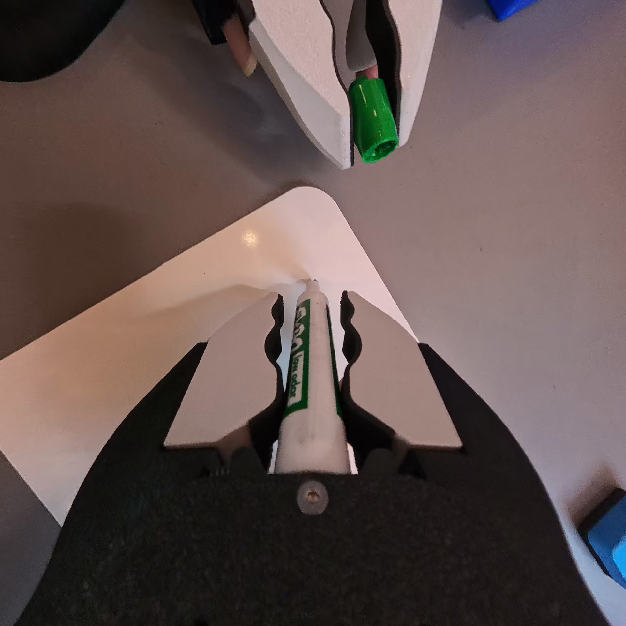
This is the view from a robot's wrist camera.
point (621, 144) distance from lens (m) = 0.20
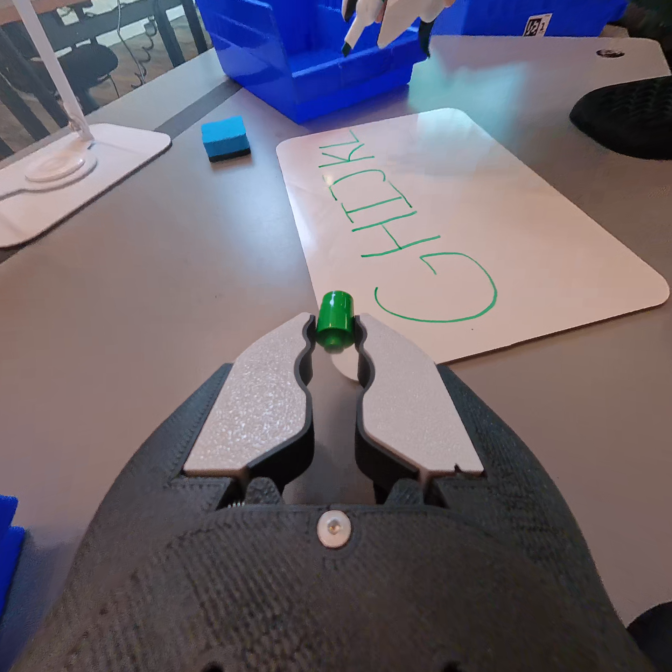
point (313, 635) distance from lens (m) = 0.04
